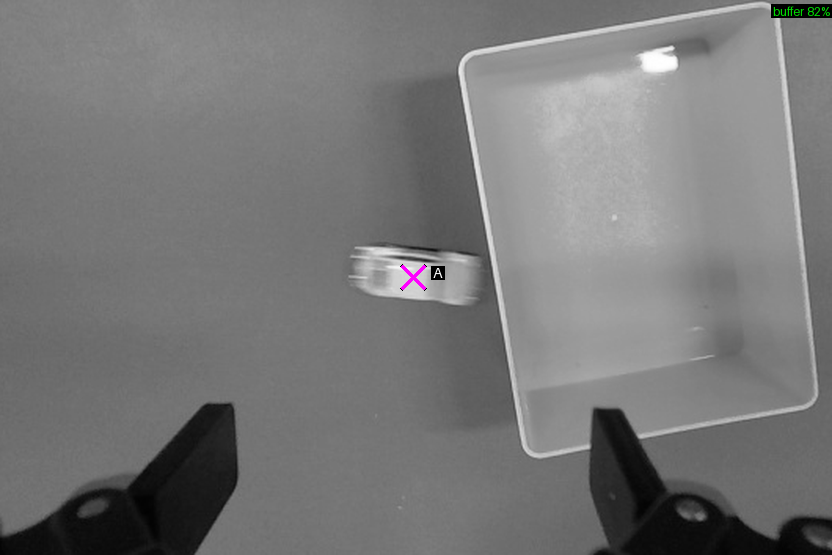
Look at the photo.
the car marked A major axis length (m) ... 0.12
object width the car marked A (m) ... 0.04
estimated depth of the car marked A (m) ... 0.53
